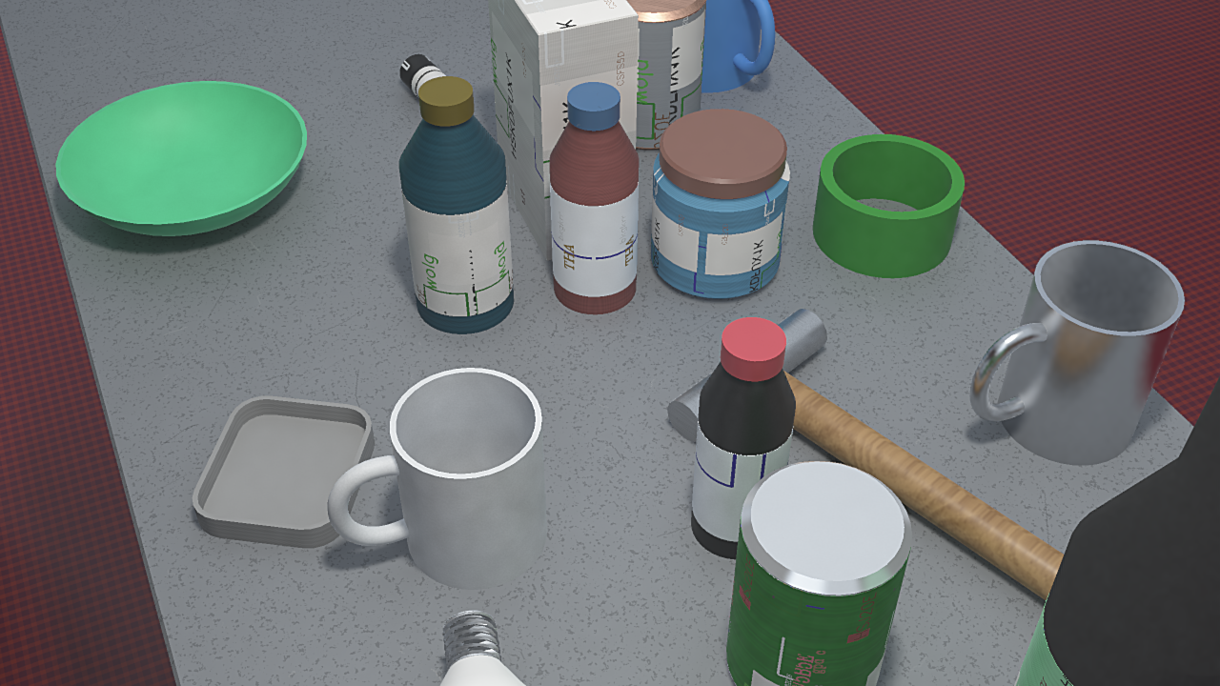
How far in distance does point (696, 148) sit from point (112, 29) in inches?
21.55

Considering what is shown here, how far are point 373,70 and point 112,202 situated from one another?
0.234m

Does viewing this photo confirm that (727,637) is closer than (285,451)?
Yes

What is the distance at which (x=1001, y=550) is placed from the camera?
687mm

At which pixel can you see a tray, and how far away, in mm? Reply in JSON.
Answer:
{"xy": [280, 471], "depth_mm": 746}

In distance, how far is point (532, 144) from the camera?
840 millimetres

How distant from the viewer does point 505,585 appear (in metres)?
0.695

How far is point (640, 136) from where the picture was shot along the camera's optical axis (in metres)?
0.959

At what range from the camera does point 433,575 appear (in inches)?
27.32

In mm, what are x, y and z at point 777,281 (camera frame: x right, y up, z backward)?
(107, 39, -867)

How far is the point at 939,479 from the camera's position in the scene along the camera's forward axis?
28.09 inches

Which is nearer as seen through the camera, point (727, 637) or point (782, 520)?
point (782, 520)

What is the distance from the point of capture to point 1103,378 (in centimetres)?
70.8

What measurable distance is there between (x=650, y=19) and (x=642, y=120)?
0.079 m

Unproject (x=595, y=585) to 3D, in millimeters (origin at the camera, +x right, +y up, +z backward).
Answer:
(-8, -124, -695)

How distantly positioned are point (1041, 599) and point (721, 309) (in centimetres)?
26.6

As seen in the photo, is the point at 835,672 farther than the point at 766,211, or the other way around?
the point at 766,211

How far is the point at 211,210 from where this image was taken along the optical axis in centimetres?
91.3

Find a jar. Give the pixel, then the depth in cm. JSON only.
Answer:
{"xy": [719, 203], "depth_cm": 80.0}
